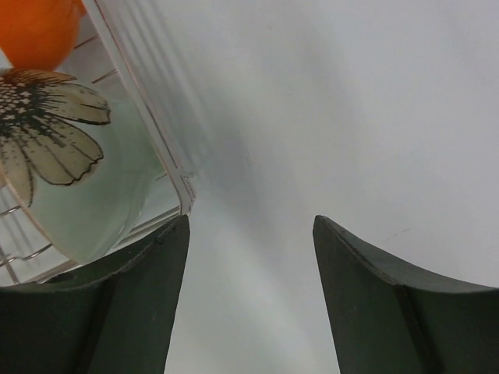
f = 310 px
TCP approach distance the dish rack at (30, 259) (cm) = 4.5
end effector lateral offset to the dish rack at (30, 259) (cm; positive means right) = -20.7
